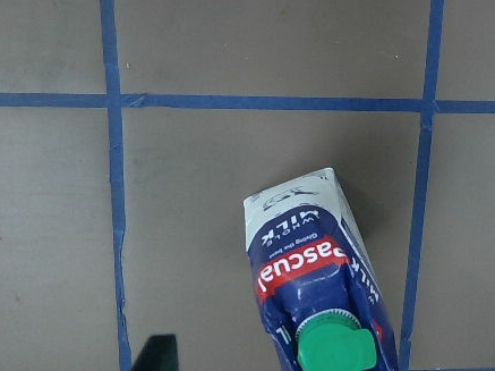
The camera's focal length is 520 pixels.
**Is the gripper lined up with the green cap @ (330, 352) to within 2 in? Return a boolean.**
true

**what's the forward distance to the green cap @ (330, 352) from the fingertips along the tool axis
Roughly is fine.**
Roughly 7 cm ahead of the tips.

